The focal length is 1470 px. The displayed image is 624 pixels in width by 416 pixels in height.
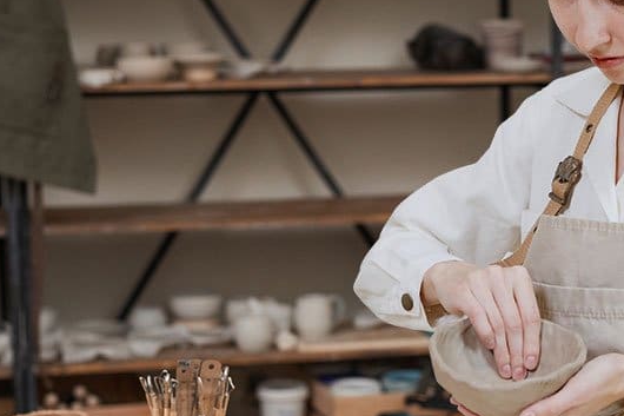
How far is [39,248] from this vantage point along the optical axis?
410cm

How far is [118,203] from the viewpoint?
4569mm

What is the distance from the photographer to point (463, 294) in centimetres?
171

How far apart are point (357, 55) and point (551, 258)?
2863 millimetres

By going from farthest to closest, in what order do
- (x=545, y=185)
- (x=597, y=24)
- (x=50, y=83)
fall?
(x=50, y=83)
(x=545, y=185)
(x=597, y=24)

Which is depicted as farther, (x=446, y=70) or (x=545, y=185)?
(x=446, y=70)

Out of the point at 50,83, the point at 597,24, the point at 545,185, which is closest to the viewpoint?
the point at 597,24

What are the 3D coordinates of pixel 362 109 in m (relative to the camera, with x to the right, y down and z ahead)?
(0.16, -0.31, 4.63)

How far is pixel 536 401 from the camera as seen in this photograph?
156cm

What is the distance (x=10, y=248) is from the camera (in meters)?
4.10

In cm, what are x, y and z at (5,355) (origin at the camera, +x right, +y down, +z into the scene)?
(-84, 41, 416)

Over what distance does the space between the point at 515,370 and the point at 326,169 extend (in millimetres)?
3021

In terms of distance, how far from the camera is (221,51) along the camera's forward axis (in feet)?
15.0

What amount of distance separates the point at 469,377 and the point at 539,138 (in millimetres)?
527

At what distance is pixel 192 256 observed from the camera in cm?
464

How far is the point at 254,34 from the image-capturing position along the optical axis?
4.58m

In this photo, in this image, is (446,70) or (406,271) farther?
(446,70)

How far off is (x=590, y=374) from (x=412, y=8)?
10.3 feet

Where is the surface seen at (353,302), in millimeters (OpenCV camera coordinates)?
(132, 297, 4655)

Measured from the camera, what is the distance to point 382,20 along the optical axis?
4.59m

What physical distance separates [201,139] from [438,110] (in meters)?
0.75

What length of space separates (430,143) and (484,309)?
119 inches

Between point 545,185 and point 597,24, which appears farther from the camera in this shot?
point 545,185
